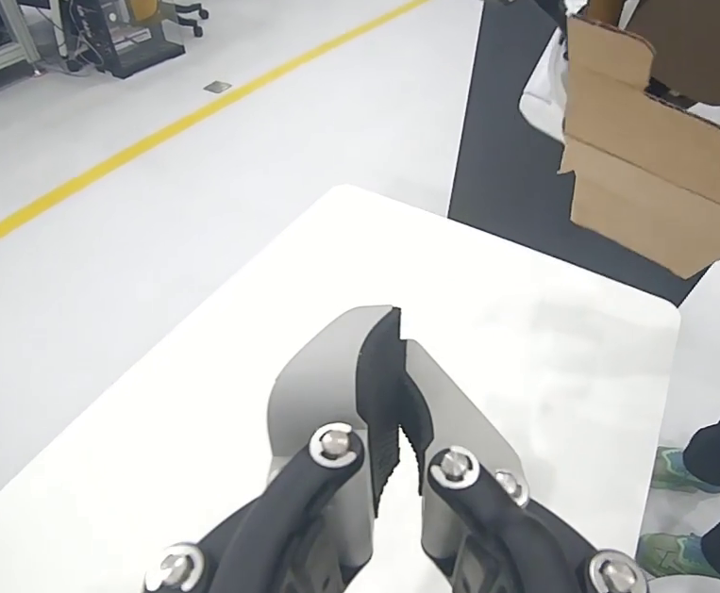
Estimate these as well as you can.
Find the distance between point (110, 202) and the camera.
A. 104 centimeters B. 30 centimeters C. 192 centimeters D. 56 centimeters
C. 192 centimeters

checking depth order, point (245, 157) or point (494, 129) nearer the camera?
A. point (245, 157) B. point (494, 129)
B. point (494, 129)

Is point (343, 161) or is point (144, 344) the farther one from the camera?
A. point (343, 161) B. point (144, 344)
A. point (343, 161)

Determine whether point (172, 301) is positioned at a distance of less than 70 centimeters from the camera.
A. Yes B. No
B. No

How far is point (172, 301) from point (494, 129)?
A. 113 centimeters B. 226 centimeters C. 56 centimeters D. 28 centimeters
A. 113 centimeters

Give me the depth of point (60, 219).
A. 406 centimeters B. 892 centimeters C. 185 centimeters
C. 185 centimeters

